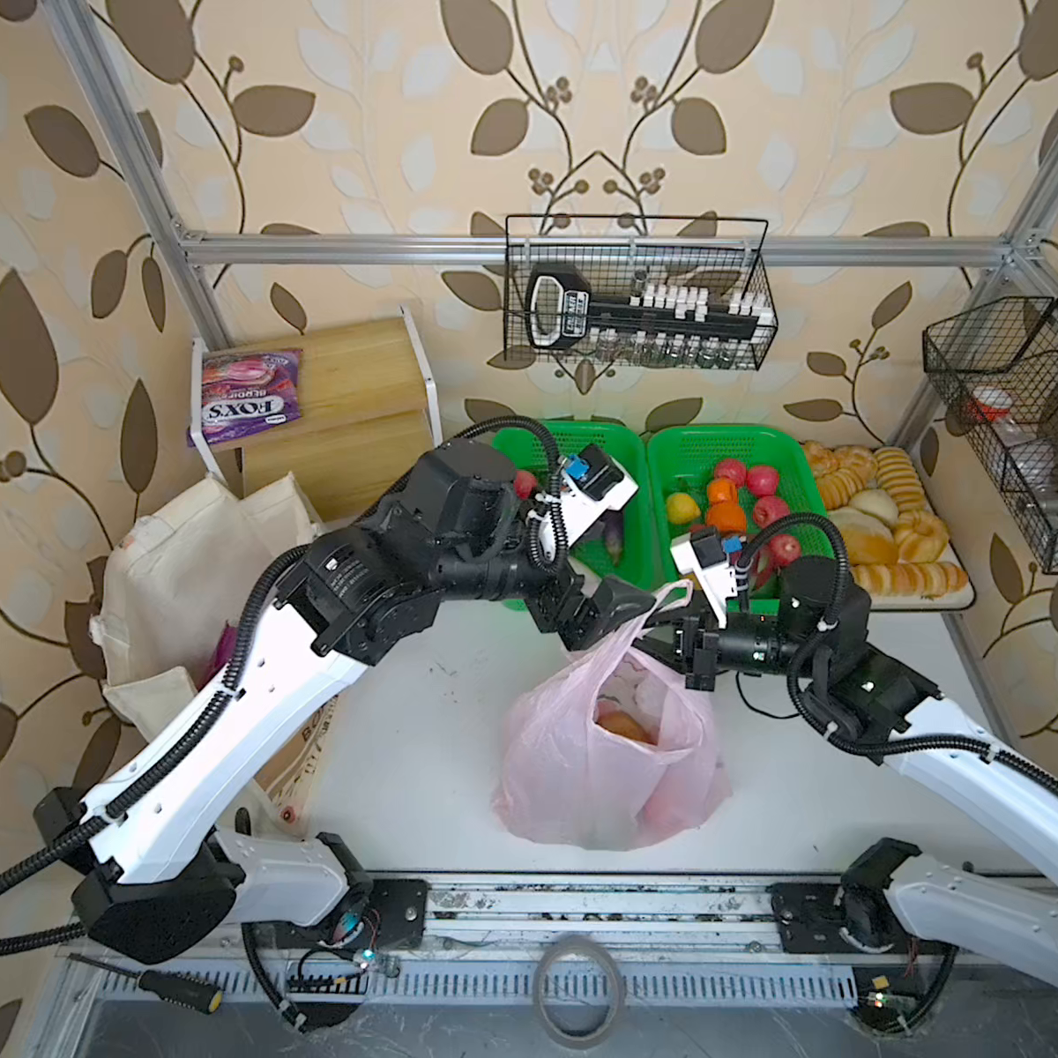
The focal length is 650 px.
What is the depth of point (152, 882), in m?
0.395
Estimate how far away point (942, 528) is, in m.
1.063
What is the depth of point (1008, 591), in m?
0.976
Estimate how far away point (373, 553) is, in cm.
43.0
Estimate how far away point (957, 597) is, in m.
1.019
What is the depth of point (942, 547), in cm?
105.2
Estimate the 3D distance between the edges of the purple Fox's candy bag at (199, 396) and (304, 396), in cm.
12.6
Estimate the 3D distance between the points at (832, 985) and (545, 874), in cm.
33.4
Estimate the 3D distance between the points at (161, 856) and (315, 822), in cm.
49.5
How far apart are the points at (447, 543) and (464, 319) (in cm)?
67.3
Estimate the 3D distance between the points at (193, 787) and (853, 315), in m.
1.072
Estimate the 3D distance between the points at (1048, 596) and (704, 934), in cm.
64.3
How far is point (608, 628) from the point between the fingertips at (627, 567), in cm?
7.4
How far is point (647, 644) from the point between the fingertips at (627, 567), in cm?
11.2
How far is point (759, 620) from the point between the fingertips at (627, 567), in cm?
14.8
